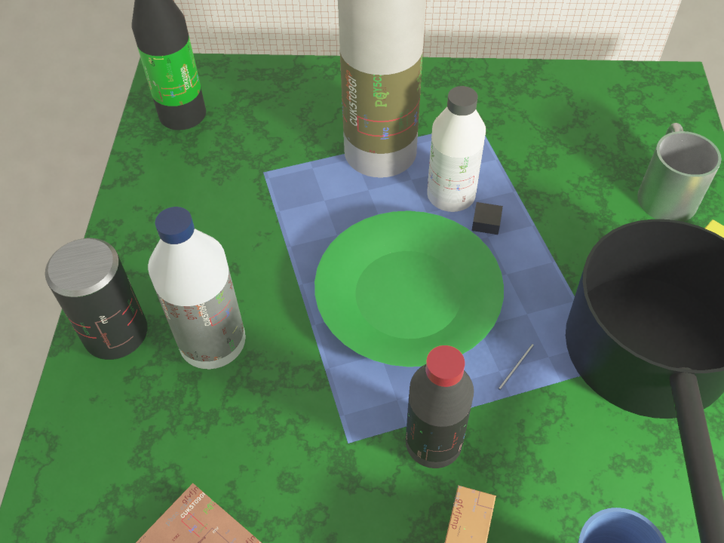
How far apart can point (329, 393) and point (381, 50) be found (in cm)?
34.2

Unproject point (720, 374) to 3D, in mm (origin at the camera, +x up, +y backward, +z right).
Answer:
(-89, -683, 309)

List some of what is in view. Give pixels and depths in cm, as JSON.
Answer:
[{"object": "bottle", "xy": [196, 291], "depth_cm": 68.5}]

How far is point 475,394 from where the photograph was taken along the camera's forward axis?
772mm

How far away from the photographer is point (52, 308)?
1.762 metres

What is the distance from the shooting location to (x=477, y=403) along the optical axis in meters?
0.767

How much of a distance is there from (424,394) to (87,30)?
2061mm

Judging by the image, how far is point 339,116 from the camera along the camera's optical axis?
39.36 inches

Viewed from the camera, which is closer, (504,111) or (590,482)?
(590,482)

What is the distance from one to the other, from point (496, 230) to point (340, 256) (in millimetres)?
177

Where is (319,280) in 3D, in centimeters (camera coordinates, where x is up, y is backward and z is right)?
(-0.9, -82.7, -4.4)

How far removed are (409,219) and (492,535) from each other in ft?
1.139

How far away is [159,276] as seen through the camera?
26.90 inches

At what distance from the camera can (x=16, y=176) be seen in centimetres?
199.6

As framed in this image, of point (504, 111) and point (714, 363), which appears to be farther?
point (504, 111)

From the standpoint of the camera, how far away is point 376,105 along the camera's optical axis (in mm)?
847

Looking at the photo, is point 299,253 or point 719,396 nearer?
point 719,396

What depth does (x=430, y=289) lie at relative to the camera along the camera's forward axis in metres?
0.839
